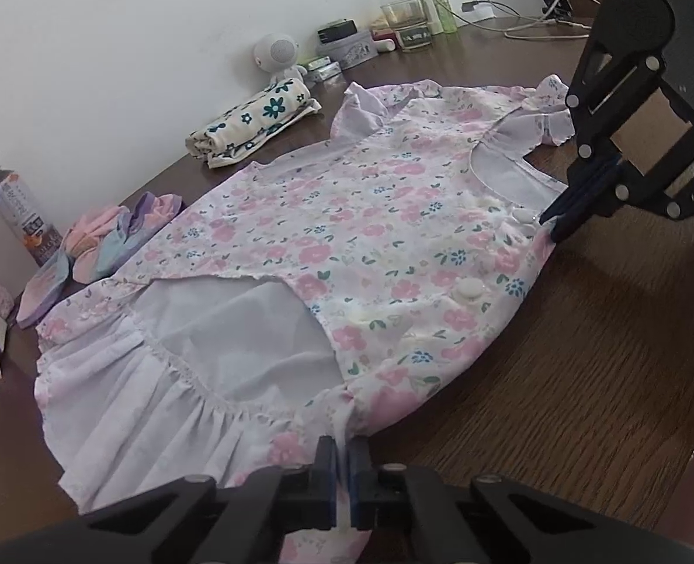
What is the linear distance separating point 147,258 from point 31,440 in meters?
0.200

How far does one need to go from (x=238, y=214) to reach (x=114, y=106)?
46.7 cm

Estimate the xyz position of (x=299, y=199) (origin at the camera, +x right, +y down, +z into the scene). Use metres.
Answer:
(-0.041, -0.073, 0.373)

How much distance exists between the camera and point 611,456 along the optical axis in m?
0.130

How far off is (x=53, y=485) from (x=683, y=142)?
1.343 feet

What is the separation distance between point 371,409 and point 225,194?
341mm

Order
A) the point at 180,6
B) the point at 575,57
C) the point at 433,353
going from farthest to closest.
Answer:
the point at 180,6 → the point at 575,57 → the point at 433,353

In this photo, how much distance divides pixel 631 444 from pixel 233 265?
0.285 m

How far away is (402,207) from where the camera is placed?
29.6cm

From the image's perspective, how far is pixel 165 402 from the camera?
21.9cm

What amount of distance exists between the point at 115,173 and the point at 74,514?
640mm

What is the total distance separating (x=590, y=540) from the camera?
0.055m

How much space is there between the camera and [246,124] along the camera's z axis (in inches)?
21.54

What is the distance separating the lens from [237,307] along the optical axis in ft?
0.897

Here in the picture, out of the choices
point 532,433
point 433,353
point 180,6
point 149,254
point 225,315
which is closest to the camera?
point 532,433

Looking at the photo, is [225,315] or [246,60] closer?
[225,315]

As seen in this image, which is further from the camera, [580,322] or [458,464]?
[580,322]

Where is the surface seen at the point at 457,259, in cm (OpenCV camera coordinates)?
(6.1, -1.3, 23.4)

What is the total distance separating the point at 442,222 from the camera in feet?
0.883

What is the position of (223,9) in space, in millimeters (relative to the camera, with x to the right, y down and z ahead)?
(-230, -536, 696)

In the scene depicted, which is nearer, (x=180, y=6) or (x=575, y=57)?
(x=575, y=57)

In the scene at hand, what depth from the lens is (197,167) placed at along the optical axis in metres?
0.618

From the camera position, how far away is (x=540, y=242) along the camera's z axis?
0.697 ft
